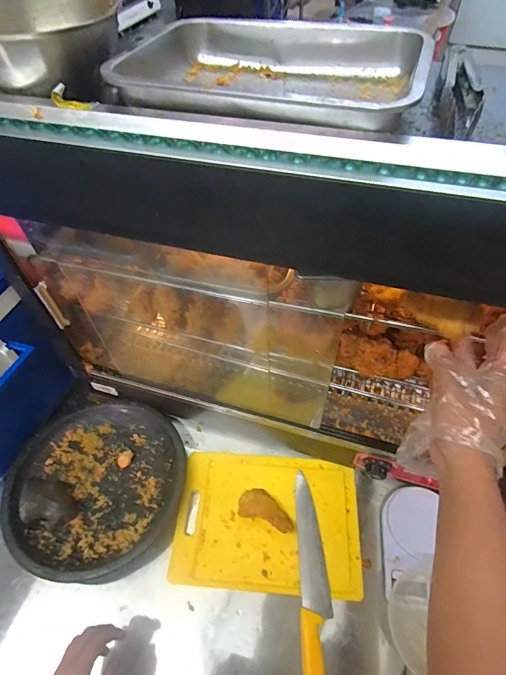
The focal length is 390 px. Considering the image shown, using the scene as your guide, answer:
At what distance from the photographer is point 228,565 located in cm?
71.4

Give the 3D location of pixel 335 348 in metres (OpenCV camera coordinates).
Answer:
(0.141, 0.019, 0.672)

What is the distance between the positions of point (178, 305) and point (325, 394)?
359 mm

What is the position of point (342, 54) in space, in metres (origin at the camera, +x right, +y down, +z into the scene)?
(0.107, -0.338, 0.468)

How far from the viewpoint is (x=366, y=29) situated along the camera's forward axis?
447 mm

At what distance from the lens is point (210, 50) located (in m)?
0.503

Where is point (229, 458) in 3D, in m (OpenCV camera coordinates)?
(-0.049, 0.257, 0.833)

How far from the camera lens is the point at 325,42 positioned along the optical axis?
0.468m

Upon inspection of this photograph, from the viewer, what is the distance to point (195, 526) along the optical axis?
747 mm

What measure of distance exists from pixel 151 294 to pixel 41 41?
1.291ft

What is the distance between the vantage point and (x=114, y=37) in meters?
0.448

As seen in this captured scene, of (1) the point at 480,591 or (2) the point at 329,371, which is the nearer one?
(1) the point at 480,591

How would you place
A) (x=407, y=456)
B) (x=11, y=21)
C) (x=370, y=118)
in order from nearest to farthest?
(x=370, y=118) < (x=407, y=456) < (x=11, y=21)

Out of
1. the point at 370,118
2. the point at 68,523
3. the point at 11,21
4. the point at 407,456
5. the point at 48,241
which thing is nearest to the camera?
the point at 370,118

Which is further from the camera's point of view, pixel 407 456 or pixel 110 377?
pixel 110 377

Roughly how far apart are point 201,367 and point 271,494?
0.292 metres

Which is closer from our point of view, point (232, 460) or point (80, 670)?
point (80, 670)

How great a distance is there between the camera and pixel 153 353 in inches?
34.26

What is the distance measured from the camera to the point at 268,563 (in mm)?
705

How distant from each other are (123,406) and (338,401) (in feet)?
1.559

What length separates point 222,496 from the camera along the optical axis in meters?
0.775

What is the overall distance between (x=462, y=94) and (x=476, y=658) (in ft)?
1.753

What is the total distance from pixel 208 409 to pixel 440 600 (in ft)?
1.886
